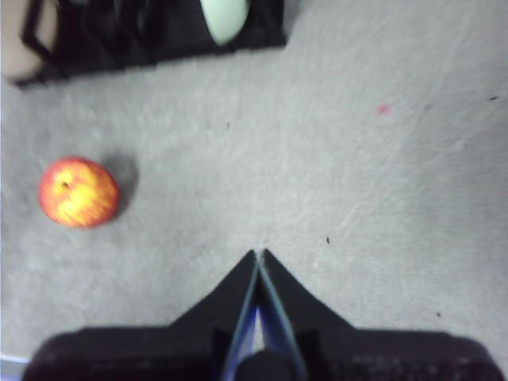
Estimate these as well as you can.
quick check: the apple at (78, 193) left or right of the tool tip left
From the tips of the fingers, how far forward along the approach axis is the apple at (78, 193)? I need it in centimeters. 21.6 cm
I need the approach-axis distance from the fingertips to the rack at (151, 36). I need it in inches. 14.5 in
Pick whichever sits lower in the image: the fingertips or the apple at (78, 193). the fingertips
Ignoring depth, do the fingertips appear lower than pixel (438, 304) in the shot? no
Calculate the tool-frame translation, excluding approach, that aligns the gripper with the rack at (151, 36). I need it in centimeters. 13.4 cm to the left and 8.8 cm up
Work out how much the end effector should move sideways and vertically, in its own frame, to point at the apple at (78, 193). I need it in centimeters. 18.0 cm to the left and 6.0 cm down
